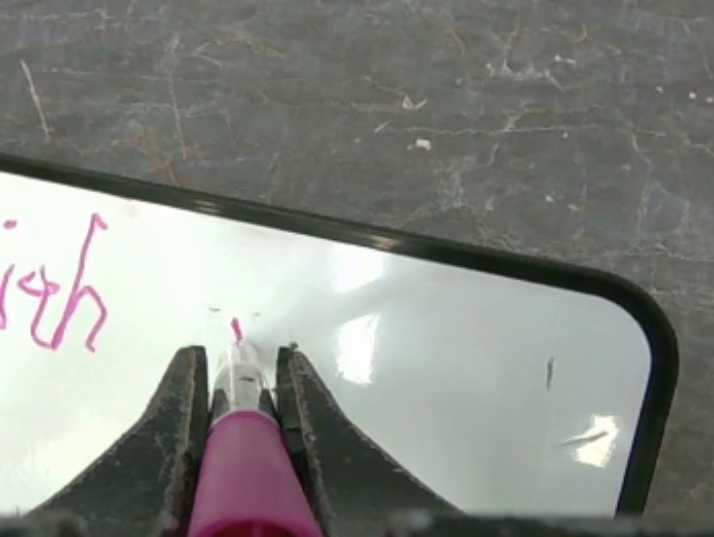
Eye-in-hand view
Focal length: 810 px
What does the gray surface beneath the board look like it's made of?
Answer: Stone, or a stone-look material
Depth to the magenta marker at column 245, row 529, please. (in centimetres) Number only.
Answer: 7.2
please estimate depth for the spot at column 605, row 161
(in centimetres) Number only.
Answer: 36.6
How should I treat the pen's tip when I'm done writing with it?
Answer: Cap it so it won't dry out
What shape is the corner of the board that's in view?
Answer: Rounded
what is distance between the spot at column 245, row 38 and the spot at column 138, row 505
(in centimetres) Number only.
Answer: 39.1
